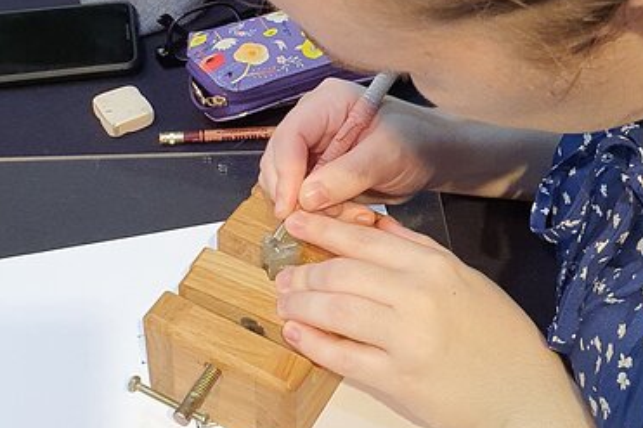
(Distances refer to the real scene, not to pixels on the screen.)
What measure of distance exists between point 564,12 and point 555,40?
0.02 m

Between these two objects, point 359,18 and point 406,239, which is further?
point 406,239

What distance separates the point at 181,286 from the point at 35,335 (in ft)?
0.38

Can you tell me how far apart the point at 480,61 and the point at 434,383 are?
0.19 metres

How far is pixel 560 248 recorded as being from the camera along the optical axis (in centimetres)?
71

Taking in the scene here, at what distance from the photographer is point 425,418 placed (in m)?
0.60

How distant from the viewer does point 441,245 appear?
68cm

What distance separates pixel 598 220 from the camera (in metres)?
0.66

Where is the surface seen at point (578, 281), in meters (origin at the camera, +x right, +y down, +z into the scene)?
(0.15, 0.04, 0.64)

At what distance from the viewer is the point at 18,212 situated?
737 millimetres

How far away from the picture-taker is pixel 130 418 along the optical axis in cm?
63

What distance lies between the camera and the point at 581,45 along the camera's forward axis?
1.47 ft

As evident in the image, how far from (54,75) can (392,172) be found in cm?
27

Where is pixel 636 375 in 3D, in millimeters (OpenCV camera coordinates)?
(167, 85, 586)

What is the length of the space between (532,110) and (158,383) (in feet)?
0.90

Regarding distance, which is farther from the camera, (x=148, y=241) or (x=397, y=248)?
(x=148, y=241)

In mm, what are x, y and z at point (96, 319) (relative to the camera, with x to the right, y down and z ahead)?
(-139, 65, 676)

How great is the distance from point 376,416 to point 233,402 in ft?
0.29

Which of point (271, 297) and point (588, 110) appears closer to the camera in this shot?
point (588, 110)

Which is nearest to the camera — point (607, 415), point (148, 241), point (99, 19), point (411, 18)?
point (411, 18)

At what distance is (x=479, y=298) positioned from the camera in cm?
60

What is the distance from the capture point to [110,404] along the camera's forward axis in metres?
0.64

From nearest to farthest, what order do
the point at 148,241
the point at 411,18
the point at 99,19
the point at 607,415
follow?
the point at 411,18, the point at 607,415, the point at 148,241, the point at 99,19
